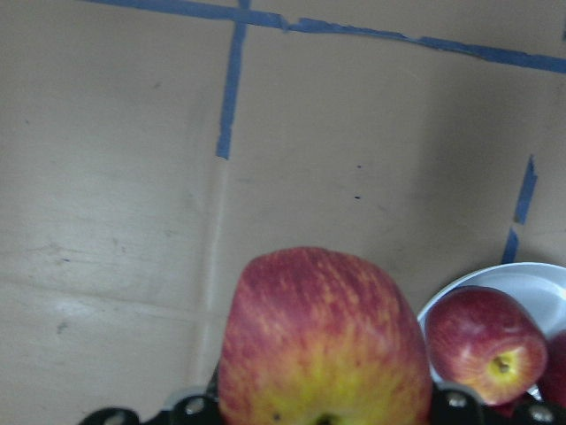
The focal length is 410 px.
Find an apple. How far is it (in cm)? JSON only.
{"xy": [323, 344], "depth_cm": 10.2}
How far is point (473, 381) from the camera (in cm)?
27.0
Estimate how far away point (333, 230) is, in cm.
32.5
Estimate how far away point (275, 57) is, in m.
0.301
